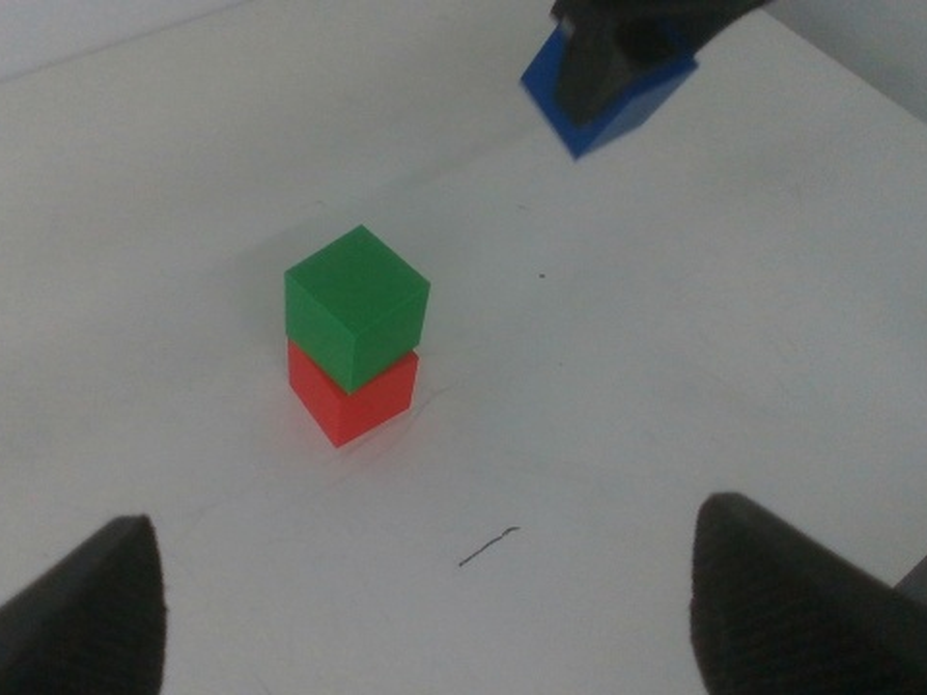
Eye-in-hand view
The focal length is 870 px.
(1) How far ahead, along the approach direction, is the green cube at x=358, y=292 from the gripper fingers?
A. 711 millimeters B. 293 millimeters C. 457 millimeters D. 1106 millimeters
Solution: B
(2) How far sideways must you move the gripper to be aligned with the green cube at x=358, y=292?
A. 27 millimeters right B. 27 millimeters left
Solution: B
